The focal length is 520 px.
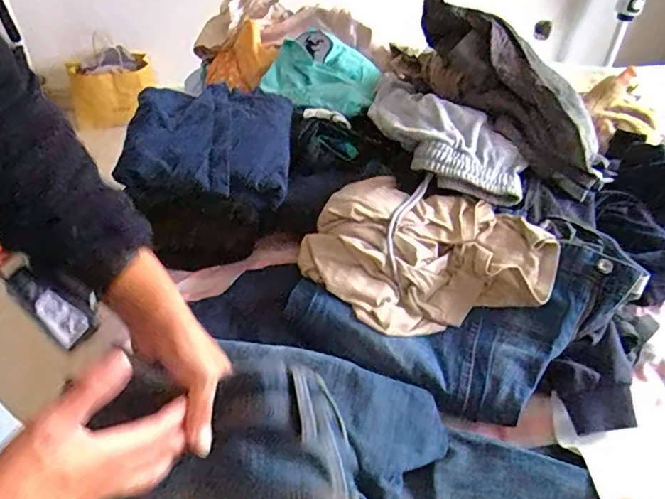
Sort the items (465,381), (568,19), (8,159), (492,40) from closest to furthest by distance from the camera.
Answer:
(8,159), (465,381), (492,40), (568,19)

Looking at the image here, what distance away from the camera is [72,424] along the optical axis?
30.2 cm

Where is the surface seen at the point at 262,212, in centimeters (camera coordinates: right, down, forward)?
(-9.5, -5.1, 72.1)

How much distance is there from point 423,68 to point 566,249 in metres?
0.435

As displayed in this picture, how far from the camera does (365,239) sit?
65.8 cm

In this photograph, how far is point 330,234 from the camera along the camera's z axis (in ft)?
2.221

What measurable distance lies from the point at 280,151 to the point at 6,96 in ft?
1.375

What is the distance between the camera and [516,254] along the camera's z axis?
671 millimetres

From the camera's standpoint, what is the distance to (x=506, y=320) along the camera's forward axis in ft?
2.092

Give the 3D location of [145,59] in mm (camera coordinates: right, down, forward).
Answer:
(-667, -680, 1901)

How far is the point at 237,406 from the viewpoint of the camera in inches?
15.81

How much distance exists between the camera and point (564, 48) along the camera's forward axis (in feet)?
7.128

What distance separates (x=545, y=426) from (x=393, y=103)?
0.540 meters

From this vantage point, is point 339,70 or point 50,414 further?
point 339,70

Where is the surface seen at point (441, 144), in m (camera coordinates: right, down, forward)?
(0.150, -0.143, 0.706)

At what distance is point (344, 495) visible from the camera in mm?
379

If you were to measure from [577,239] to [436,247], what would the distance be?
19.8 cm

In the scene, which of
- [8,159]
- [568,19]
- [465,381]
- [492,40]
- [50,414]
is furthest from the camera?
[568,19]

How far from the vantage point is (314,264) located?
665 millimetres

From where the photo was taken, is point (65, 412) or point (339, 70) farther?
point (339, 70)

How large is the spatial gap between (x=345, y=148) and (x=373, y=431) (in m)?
0.416

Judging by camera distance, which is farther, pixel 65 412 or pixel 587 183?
pixel 587 183

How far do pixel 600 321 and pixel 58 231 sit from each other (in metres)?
0.587
